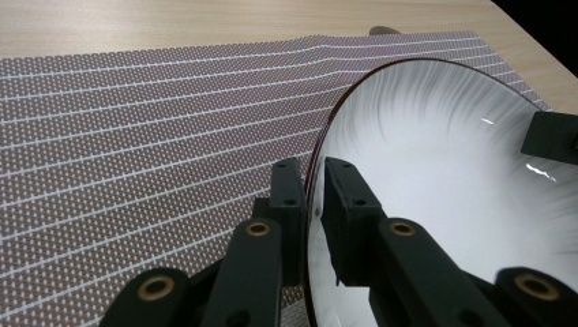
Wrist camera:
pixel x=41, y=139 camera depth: 0.125m
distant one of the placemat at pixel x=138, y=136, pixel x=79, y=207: the placemat at pixel x=138, y=136
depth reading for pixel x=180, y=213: 0.127m
